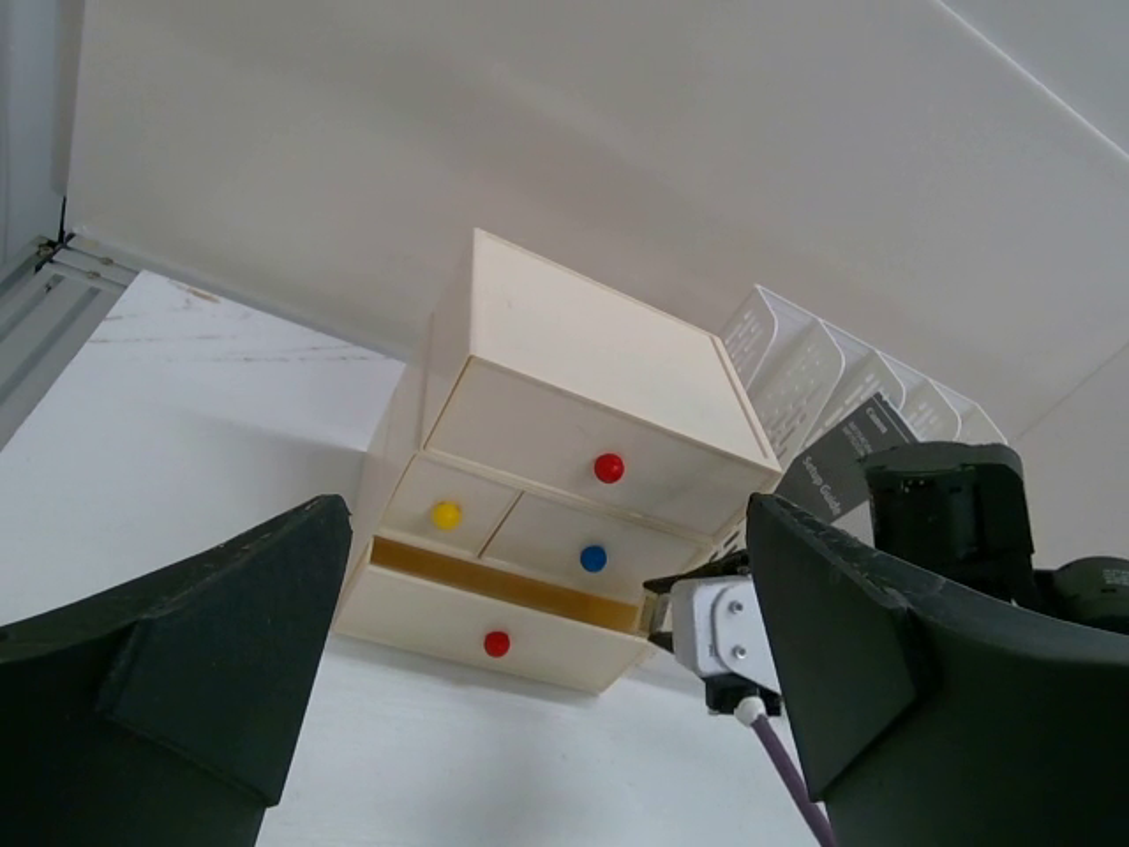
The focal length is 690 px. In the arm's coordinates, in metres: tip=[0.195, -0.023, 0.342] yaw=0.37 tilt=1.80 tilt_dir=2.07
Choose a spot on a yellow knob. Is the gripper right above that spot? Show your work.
Yellow knob: at (445, 512)
Going straight down, the gripper lands: below the image
Offset right in the image ≈ 0.033 m
Offset up in the image ≈ 0.222 m
Image right, in the arm's axes = (cos(yaw), sin(yaw)) = (cos(0.37), sin(0.37)) = (0.932, 0.362)
Image up, in the arm's axes = (-sin(yaw), cos(yaw)) = (-0.362, 0.932)
Move = offset right × image right + offset up × image up = 0.033 × (0.932, 0.362) + 0.222 × (-0.362, 0.932) = (-0.050, 0.219) m
Goal = tip + move = (0.195, -0.023) + (-0.050, 0.219) = (0.145, 0.196) m
Length of the move = √((-0.050)² + 0.219²) = 0.225 m
Lined up (within 0.02 m)? 0.225 ≥ 0.02, so no
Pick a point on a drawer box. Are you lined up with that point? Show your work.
Drawer box: at (542, 537)
Going straight down, the gripper lands: below the image
Offset right in the image ≈ 0.103 m
Offset up in the image ≈ 0.236 m
Image right, in the arm's axes = (cos(yaw), sin(yaw)) = (cos(0.37), sin(0.37)) = (0.932, 0.362)
Image up, in the arm's axes = (-sin(yaw), cos(yaw)) = (-0.362, 0.932)
Move = offset right × image right + offset up × image up = 0.103 × (0.932, 0.362) + 0.236 × (-0.362, 0.932) = (0.011, 0.257) m
Goal = tip + move = (0.195, -0.023) + (0.011, 0.257) = (0.206, 0.234) m
Length of the move = √(0.011² + 0.257²) = 0.257 m
Lined up (within 0.02 m)? 0.257 ≥ 0.02, so no
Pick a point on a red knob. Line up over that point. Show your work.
Red knob: at (609, 468)
Going straight down, the gripper lands: below the image
Offset right in the image ≈ 0.110 m
Offset up in the image ≈ 0.228 m
Image right, in the arm's axes = (cos(yaw), sin(yaw)) = (cos(0.37), sin(0.37)) = (0.932, 0.362)
Image up, in the arm's axes = (-sin(yaw), cos(yaw)) = (-0.362, 0.932)
Move = offset right × image right + offset up × image up = 0.110 × (0.932, 0.362) + 0.228 × (-0.362, 0.932) = (0.020, 0.252) m
Goal = tip + move = (0.195, -0.023) + (0.020, 0.252) = (0.215, 0.229) m
Length of the move = √(0.020² + 0.252²) = 0.253 m
Lined up before the move (within 0.02 m)? 0.253 ≥ 0.02, so no
